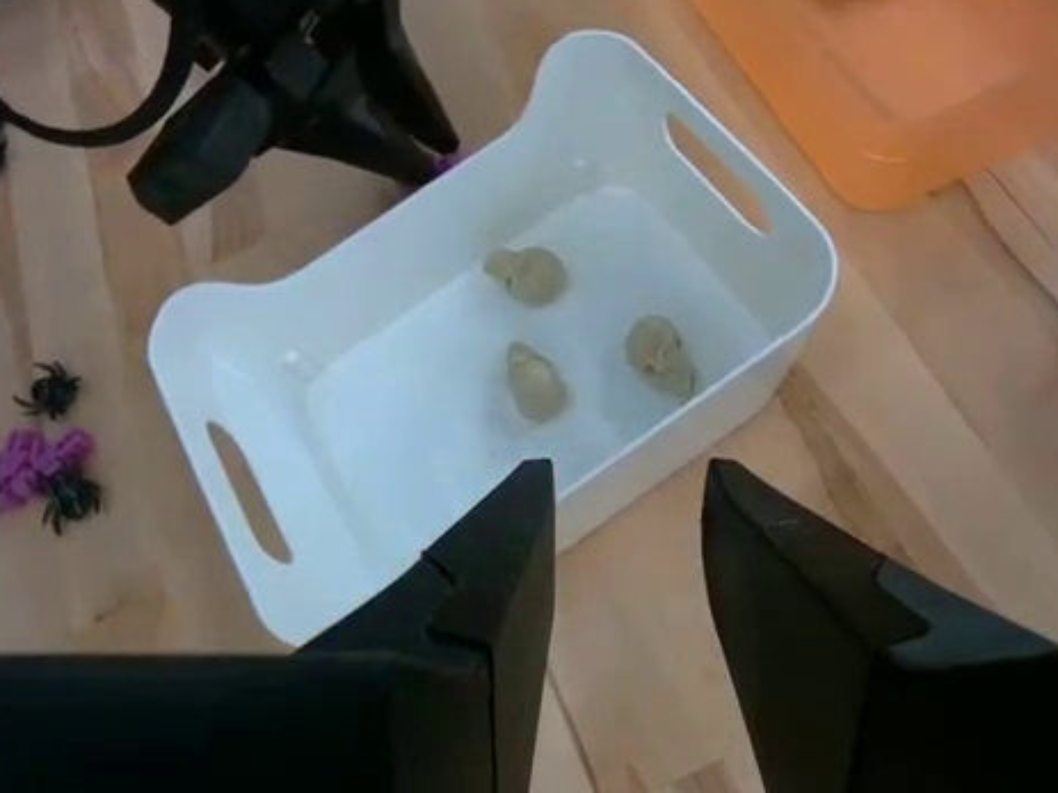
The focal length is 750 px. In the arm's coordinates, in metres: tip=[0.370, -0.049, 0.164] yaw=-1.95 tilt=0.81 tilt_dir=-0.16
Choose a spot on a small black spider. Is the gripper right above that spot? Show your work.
Small black spider: at (58, 385)
Where the gripper would land: (712, 624)
Gap right in the picture: about -0.290 m
Gap up in the picture: about 0.108 m
Picture right, in the arm's axes = (cos(yaw), sin(yaw)) = (cos(-1.95), sin(-1.95)) = (-0.370, -0.929)
Picture up, in the arm's axes = (-sin(yaw), cos(yaw)) = (0.929, -0.370)
Move = gap right * picture right + gap up * picture up = -0.290 * (-0.370, -0.929) + 0.108 * (0.929, -0.370) = (0.208, 0.229) m
Goal = tip + move = (0.370, -0.049) + (0.208, 0.229) = (0.578, 0.180) m
Distance to move = sqrt(0.208^2 + 0.229^2) = 0.309 m
Lined up (within 0.02 m)? 0.309 >= 0.02, so no
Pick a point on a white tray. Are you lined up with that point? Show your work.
White tray: at (341, 359)
Where the gripper would land: (712, 624)
Gap right in the picture: about -0.147 m
Gap up in the picture: about 0.109 m
Picture right, in the arm's axes = (cos(yaw), sin(yaw)) = (cos(-1.95), sin(-1.95)) = (-0.370, -0.929)
Picture up, in the arm's axes = (-sin(yaw), cos(yaw)) = (0.929, -0.370)
Move = gap right * picture right + gap up * picture up = -0.147 * (-0.370, -0.929) + 0.109 * (0.929, -0.370) = (0.156, 0.096) m
Goal = tip + move = (0.370, -0.049) + (0.156, 0.096) = (0.526, 0.047) m
Distance to move = sqrt(0.156^2 + 0.096^2) = 0.183 m
Lined up (within 0.02 m)? 0.183 >= 0.02, so no
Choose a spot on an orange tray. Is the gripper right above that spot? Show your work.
Orange tray: at (922, 74)
Where the gripper would land: (712, 624)
Gap right in the picture: about 0.107 m
Gap up in the picture: about 0.226 m
Picture right, in the arm's axes = (cos(yaw), sin(yaw)) = (cos(-1.95), sin(-1.95)) = (-0.370, -0.929)
Picture up, in the arm's axes = (-sin(yaw), cos(yaw)) = (0.929, -0.370)
Move = gap right * picture right + gap up * picture up = 0.107 * (-0.370, -0.929) + 0.226 * (0.929, -0.370) = (0.170, -0.183) m
Goal = tip + move = (0.370, -0.049) + (0.170, -0.183) = (0.540, -0.232) m
Distance to move = sqrt(0.170^2 + (-0.183)^2) = 0.250 m
Lined up (within 0.02 m)? 0.250 >= 0.02, so no
